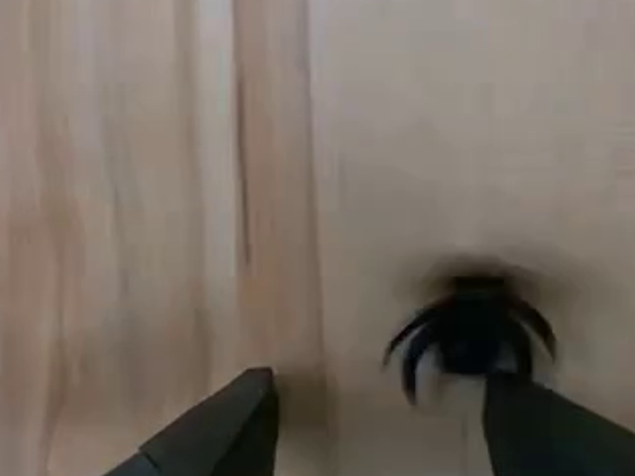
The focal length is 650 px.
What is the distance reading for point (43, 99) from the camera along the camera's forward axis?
0.362ft

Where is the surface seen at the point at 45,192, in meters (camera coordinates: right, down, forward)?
(-0.045, -0.007, 0.110)

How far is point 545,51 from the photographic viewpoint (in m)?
0.110

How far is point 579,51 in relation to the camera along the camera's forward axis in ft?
0.360

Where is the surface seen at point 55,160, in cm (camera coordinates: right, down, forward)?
(-4.3, -1.3, 11.0)

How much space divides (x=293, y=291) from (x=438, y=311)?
0.024 meters

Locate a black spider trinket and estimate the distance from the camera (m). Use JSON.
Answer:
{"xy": [470, 333], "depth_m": 0.107}

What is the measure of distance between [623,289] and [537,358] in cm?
1.9

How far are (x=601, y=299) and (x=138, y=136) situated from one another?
82 millimetres

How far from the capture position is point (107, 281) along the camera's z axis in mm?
110

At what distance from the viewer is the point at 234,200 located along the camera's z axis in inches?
4.32

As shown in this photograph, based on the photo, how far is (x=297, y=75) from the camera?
0.361 feet

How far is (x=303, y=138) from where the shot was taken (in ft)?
0.361

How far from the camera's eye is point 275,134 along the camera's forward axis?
4.33 inches

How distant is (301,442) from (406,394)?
2.0 centimetres
